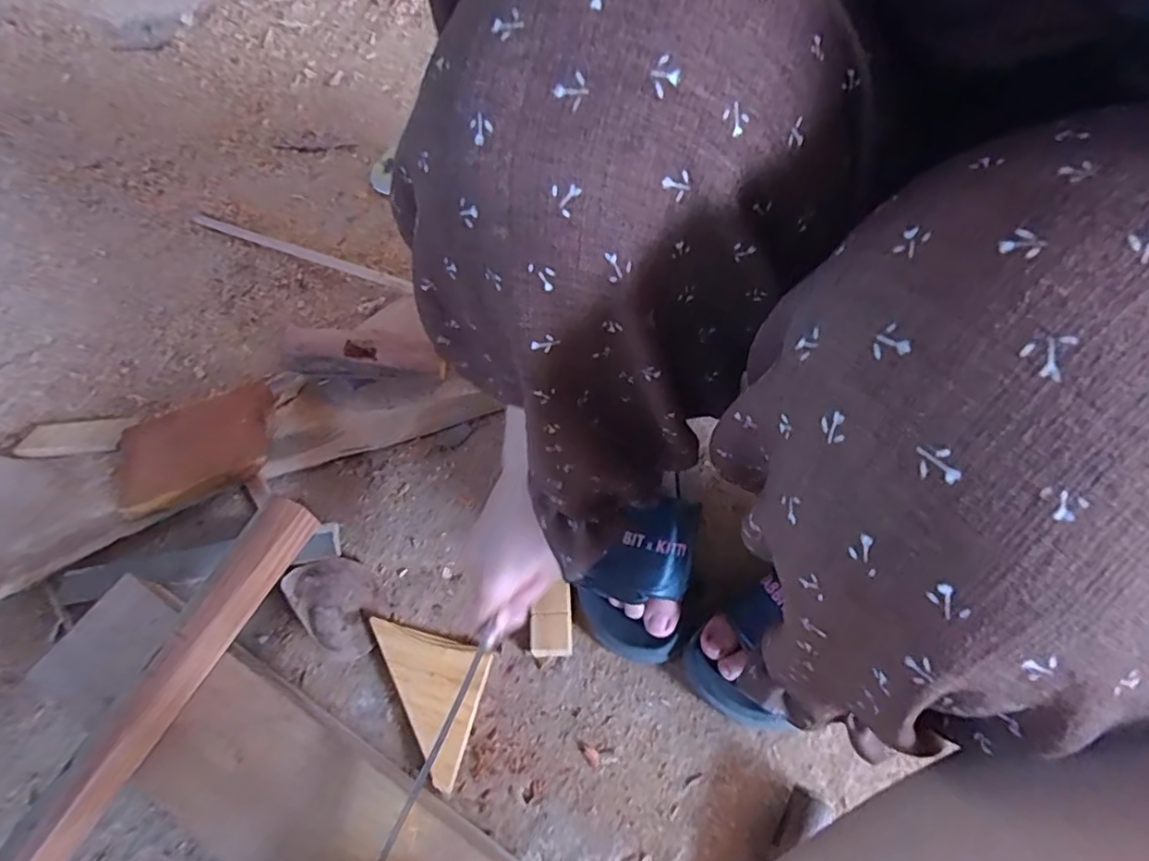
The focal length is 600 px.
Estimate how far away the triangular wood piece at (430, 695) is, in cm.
50.3
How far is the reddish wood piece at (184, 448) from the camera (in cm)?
60.6
